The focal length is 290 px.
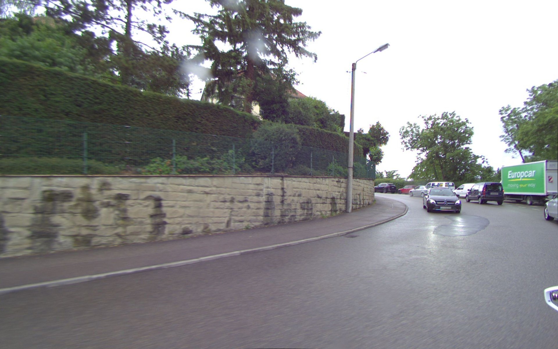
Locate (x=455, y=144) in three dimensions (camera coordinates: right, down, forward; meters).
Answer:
(27.56, -4.80, 45.29)

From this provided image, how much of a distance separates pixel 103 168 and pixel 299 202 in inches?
285

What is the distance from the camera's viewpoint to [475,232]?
368 inches

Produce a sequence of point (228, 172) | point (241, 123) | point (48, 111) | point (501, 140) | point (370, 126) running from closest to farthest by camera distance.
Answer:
1. point (48, 111)
2. point (228, 172)
3. point (241, 123)
4. point (370, 126)
5. point (501, 140)

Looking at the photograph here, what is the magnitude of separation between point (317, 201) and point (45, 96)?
1017 centimetres

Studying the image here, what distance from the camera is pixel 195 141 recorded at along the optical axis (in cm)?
952

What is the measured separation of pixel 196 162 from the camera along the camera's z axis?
30.0ft

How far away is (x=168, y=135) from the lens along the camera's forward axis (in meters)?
8.87

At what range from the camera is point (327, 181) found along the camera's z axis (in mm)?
14068

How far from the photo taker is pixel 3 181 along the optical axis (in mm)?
6217

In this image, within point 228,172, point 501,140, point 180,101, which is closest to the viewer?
point 180,101

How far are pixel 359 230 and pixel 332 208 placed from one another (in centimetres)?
398

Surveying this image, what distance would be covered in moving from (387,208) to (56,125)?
53.9 ft

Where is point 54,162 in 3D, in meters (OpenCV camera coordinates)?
(-5.51, -0.33, 6.97)

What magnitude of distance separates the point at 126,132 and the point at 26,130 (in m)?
2.16

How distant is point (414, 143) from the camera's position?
47.5 m

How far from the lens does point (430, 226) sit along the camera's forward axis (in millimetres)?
11141

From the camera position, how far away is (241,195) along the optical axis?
32.6ft

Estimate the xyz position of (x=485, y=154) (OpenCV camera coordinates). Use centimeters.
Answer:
(3181, -330, 4458)

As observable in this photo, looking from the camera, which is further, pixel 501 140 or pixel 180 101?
pixel 501 140

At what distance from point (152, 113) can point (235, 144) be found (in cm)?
301

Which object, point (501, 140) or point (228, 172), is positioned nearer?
point (228, 172)

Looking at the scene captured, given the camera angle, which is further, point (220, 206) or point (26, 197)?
point (220, 206)
